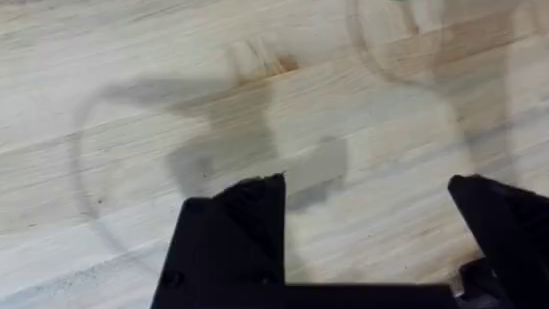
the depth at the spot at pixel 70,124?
About 37.7 cm from the camera.

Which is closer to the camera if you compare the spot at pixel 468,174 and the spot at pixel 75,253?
The nearer one is the spot at pixel 75,253.

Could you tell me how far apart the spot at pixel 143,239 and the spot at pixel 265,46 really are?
It's about 25.3 cm.

